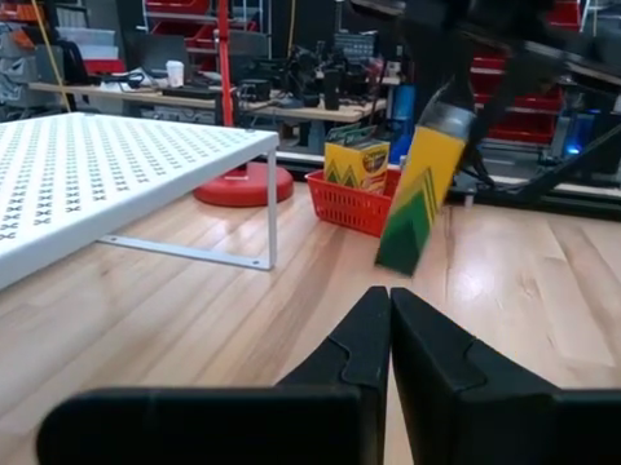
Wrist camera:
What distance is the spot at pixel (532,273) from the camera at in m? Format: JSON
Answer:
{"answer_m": 0.430}
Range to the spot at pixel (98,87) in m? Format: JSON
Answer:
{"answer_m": 2.268}
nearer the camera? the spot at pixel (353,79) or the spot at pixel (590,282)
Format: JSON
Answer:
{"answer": "spot at pixel (590,282)"}
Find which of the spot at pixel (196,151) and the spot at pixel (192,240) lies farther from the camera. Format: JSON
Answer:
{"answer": "spot at pixel (192,240)"}
